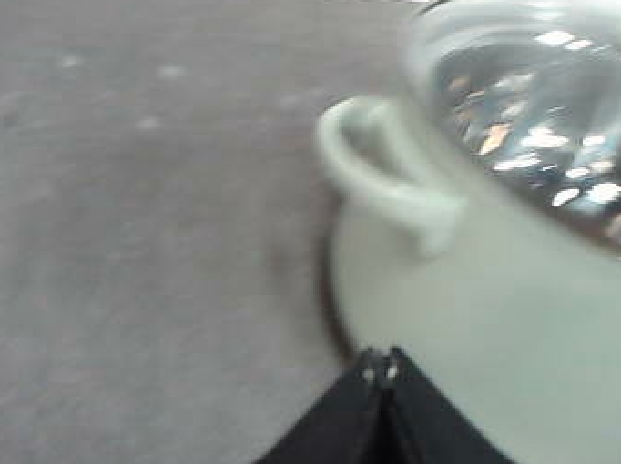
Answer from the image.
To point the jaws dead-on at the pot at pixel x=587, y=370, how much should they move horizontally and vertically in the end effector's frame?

right by 70 millimetres, then down by 78 millimetres

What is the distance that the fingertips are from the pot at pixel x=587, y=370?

165 millimetres

